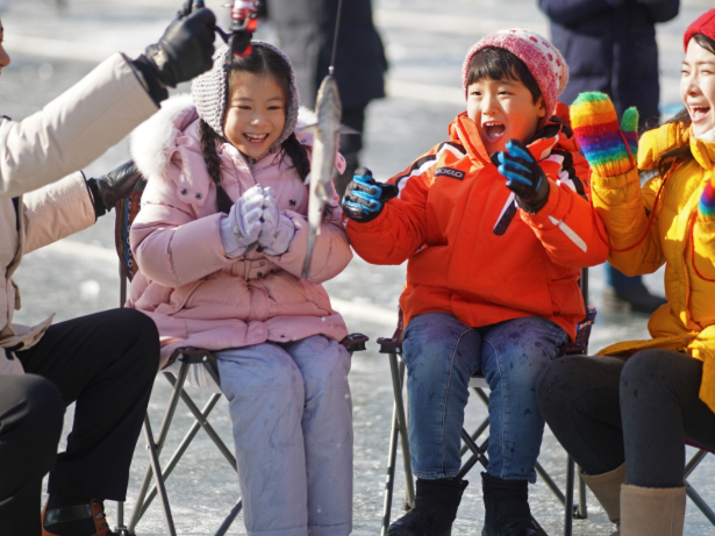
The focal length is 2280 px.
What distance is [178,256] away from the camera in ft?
19.2

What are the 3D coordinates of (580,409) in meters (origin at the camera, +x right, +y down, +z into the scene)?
(0.54, 0.35, 5.57)

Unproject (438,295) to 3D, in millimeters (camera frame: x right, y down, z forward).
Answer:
(225, 77, 6300)

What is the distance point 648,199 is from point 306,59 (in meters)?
5.29

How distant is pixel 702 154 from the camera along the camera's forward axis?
5.68 metres

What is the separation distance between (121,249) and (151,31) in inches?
755

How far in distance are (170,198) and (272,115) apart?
0.36 meters

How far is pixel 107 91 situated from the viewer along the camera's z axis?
4.77 meters

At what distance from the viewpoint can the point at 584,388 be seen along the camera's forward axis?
5571mm

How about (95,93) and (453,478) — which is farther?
(453,478)

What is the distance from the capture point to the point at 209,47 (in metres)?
4.94

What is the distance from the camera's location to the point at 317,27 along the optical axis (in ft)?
36.0

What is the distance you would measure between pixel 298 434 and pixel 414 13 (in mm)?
23208

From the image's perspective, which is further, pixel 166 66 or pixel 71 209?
pixel 71 209

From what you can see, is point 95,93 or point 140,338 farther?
point 140,338

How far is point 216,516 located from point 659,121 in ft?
5.67

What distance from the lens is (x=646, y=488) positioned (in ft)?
16.9

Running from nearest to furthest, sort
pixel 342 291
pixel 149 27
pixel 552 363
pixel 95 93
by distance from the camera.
pixel 95 93 < pixel 552 363 < pixel 342 291 < pixel 149 27

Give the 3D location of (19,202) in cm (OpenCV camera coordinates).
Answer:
(-82, -16, 552)

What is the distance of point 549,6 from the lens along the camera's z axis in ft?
32.2

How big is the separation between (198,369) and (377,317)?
431cm

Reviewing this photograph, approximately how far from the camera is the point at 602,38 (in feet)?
31.9

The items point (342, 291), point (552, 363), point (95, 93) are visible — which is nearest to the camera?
point (95, 93)
